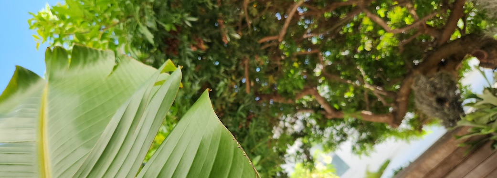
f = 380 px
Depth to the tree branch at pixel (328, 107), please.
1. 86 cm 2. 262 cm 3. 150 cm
2.
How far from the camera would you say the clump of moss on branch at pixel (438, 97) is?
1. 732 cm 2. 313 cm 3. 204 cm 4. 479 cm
3.
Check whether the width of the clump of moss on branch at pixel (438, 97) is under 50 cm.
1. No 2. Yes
2.
